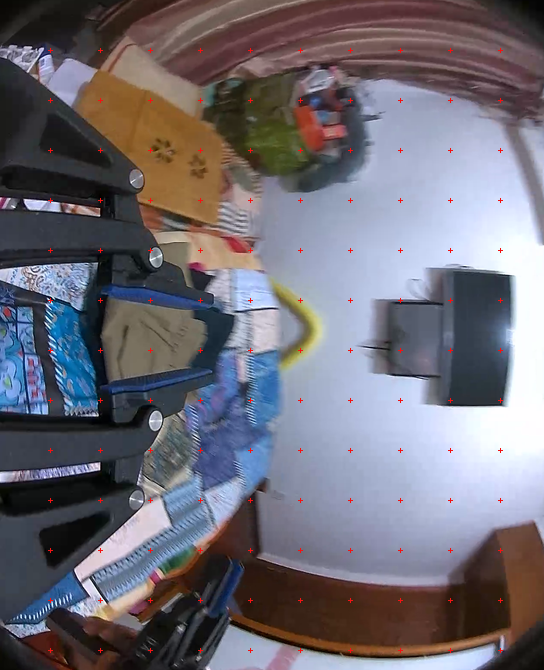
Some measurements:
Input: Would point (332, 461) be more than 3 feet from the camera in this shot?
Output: Yes
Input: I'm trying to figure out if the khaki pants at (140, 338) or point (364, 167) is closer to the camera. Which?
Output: The khaki pants at (140, 338)
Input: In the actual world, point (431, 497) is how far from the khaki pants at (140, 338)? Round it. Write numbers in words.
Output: Six feet
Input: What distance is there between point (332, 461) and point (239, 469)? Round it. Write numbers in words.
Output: Three feet
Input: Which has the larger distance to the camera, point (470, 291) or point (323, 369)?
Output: Point (323, 369)
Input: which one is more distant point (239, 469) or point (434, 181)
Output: Point (434, 181)
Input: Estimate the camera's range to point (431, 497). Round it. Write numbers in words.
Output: Four feet
